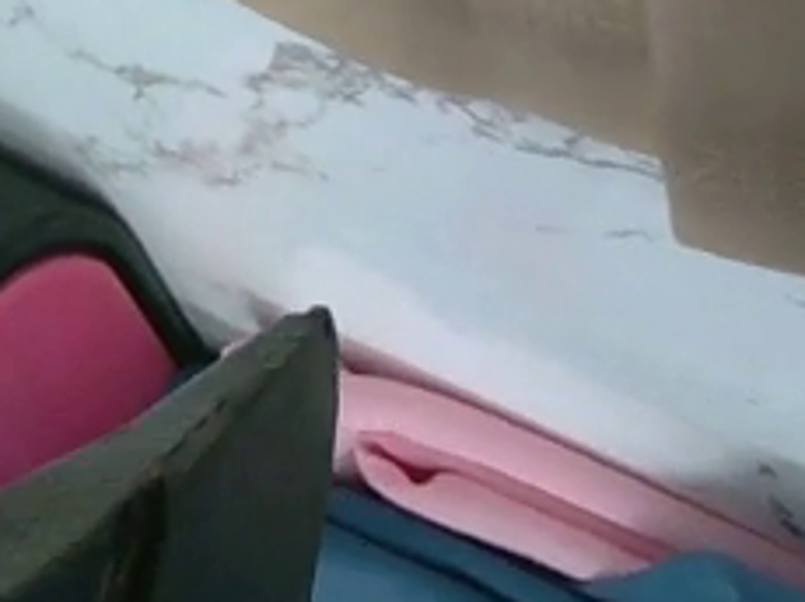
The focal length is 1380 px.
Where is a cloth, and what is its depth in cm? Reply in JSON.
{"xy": [463, 467], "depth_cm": 25.7}
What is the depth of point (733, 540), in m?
0.231
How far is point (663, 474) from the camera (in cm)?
23.3
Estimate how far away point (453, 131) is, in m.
0.177
